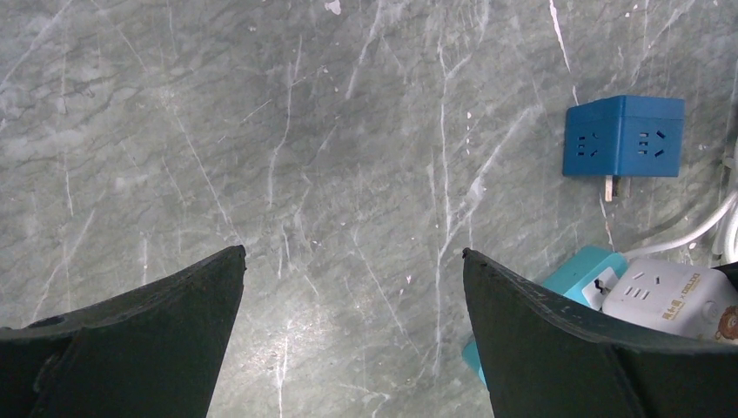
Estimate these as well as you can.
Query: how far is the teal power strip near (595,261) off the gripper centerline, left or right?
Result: 0.199m right
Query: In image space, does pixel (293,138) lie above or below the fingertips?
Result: above
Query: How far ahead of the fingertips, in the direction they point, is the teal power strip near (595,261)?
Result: approx. 0.089m
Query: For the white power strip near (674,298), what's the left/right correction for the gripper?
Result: 0.208m right
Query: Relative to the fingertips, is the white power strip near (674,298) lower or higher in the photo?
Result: lower
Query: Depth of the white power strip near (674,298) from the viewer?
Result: approx. 0.245m
